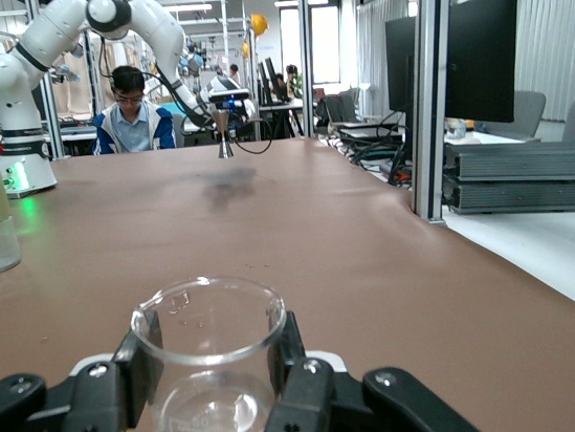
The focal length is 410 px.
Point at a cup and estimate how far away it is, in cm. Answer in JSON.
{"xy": [221, 324], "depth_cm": 16.2}
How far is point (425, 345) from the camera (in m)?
0.413
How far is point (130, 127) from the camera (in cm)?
227.3
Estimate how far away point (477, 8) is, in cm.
104.2
